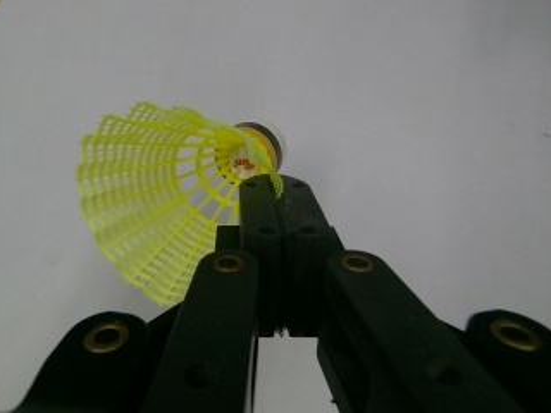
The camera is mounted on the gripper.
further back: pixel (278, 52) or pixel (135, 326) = pixel (278, 52)
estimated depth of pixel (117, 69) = 24 cm
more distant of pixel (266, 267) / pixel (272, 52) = pixel (272, 52)
